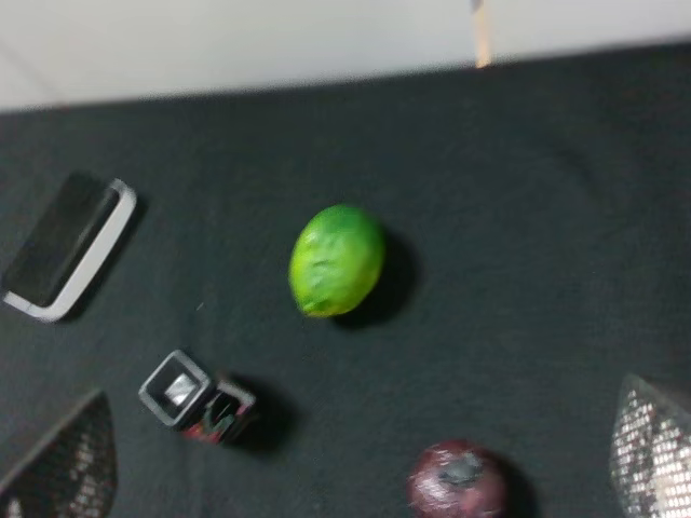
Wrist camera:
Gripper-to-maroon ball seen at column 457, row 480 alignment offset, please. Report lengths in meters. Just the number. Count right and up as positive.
[+0.063, -0.191]
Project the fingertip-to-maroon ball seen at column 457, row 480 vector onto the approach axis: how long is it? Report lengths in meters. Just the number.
0.208
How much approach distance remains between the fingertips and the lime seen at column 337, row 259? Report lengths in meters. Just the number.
0.319
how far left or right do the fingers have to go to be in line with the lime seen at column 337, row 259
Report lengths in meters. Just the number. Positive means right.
-0.007
